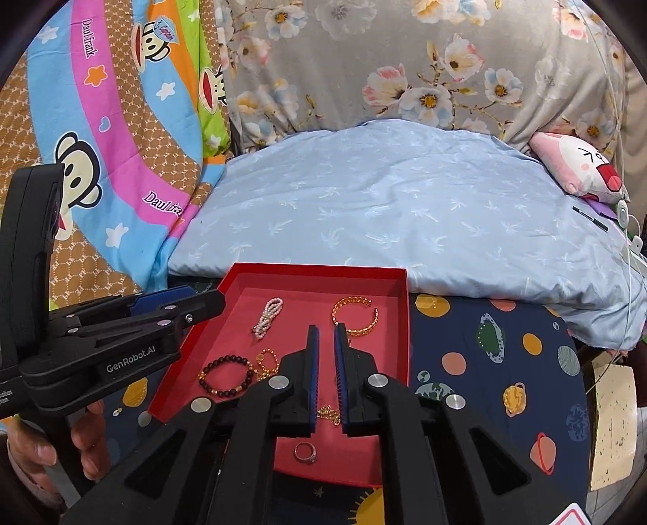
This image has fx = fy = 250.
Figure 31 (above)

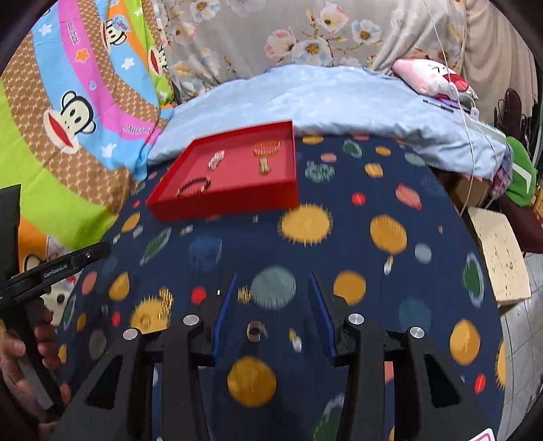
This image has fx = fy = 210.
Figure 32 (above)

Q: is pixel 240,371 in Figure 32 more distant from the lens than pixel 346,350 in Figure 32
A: yep
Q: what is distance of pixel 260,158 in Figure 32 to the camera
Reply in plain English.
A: The camera is 41.2 cm from pixel 260,158 in Figure 32.
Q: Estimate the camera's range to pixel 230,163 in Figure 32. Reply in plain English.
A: The depth is 41.9 cm.
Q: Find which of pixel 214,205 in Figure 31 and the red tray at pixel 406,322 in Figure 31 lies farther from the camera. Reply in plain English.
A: The farther one is pixel 214,205 in Figure 31.
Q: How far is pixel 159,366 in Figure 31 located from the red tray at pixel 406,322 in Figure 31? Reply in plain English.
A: Approximately 22.1 cm.
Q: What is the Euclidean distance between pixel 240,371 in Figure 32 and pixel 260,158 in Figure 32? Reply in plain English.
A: approx 37.2 cm
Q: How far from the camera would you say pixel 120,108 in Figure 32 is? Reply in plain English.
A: It's roughly 52.3 cm from the lens.
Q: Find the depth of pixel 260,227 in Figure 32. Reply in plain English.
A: Roughly 27.9 cm from the viewpoint.
